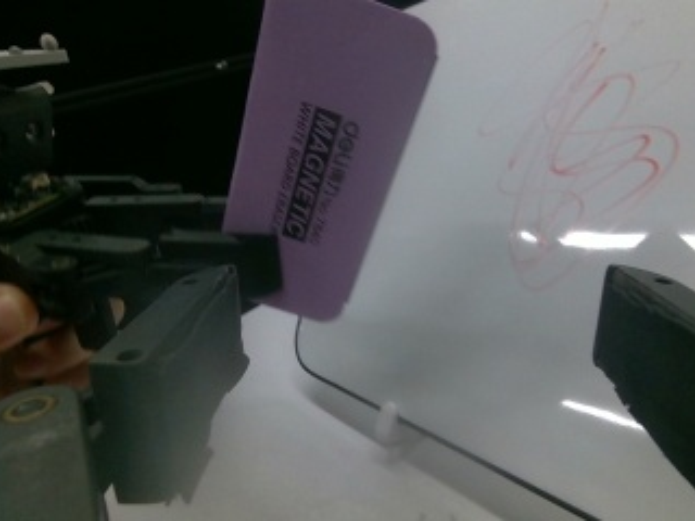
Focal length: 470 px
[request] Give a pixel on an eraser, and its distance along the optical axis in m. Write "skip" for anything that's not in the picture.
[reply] [335, 153], 0.148 metres
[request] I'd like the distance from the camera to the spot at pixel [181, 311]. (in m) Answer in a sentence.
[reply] It's about 0.081 metres away.
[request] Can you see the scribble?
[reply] Yes
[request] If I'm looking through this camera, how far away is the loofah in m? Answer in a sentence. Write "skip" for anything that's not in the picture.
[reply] skip
